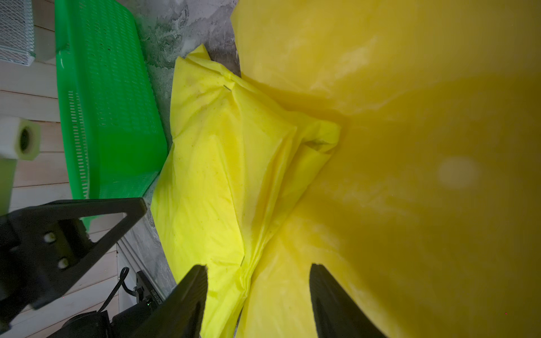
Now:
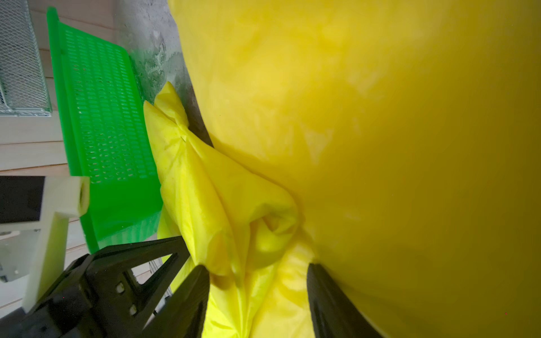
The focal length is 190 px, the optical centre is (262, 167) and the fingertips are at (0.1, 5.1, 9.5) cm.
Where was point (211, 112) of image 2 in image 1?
[259, 54]
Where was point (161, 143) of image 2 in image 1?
[193, 93]
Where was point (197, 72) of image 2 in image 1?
[251, 18]
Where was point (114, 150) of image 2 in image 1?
[120, 102]
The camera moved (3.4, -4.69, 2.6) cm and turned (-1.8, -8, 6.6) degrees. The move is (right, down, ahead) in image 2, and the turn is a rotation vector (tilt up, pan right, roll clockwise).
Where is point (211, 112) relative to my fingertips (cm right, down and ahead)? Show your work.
Match in image 1: (259, 54)
Lens distortion: small, but non-square pixels can throw off triangulation
Depth ≈ 10.5 cm
Right of the camera = (x − centre x) × depth / focal length = (211 − 262) × 10.5 / 190 = -2.8 cm
Down from the camera = (y − centre y) × depth / focal length = (112 − 167) × 10.5 / 190 = -3.0 cm
Offset = (right, down, depth) − fingertips = (-2.8, -3.0, 10.5) − (0.1, 5.1, 9.5) = (-2.9, -8.1, 1.0) cm
Is that point where the fingertips would close? no
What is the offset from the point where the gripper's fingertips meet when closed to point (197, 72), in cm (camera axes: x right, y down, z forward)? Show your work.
Match in image 1: (251, 18)
Lens distortion: small
With the camera's turn undone = (251, 18) rotated by (1.8, 8, -6.6) degrees = (260, 10)
Parallax in x = 260 − 197 = 63 px
Pixels from centre = 260 − 262 = -2 px
Depth = (focal length × move right − pixels from centre × move ahead) / parallax = (190 × 3.4 − (-2) × 2.6) / 63 = (646 − (-5.2)) / 63 = 651.2 / 63 = 10.3 cm
Right of the camera ≈ -3.5 cm
Down from the camera ≈ -4.8 cm
Offset = (right, down, depth) − fingertips = (-3.5, -4.8, 10.3) − (0.1, 5.1, 9.5) = (-3.6, -9.9, 0.8) cm
Is that point where the fingertips would close? no
